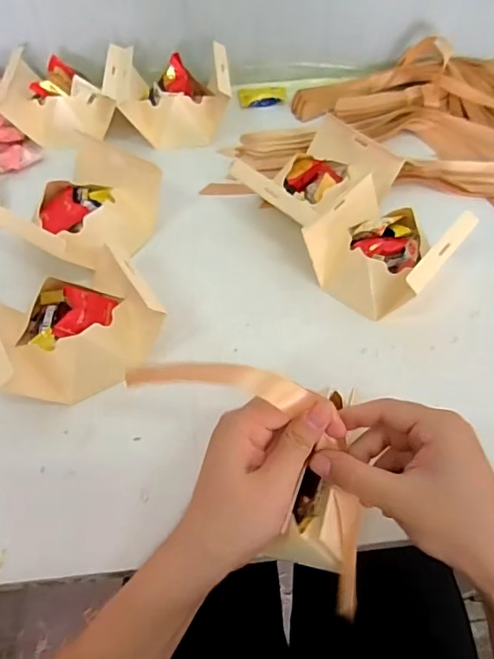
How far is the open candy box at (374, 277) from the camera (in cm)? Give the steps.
Opposite edges: (467, 211), (375, 320)
Actual size: about 15.3 cm
Apparent size = sqrt((467 - 375)^2 + (320 - 211)^2) = 143 px
Focal length: about 500 px
Distance = focal length * actual size / apparent size = 500 * 15.3 / 143 = 53.5 cm
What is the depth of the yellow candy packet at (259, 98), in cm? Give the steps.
Opposite edges: (238, 98), (287, 94)
Actual size: about 7.4 cm
Apparent size = sqrt((287 - 238)^2 + (98 - 94)^2) = 49 px
Distance = focal length * actual size / apparent size = 500 * 7.4 / 49 = 75.5 cm
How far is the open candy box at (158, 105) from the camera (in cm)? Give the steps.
Opposite edges: (102, 91), (231, 91)
Actual size: about 17.5 cm
Apparent size = 231 - 102 = 129 px
Distance = focal length * actual size / apparent size = 500 * 17.5 / 129 = 67.8 cm
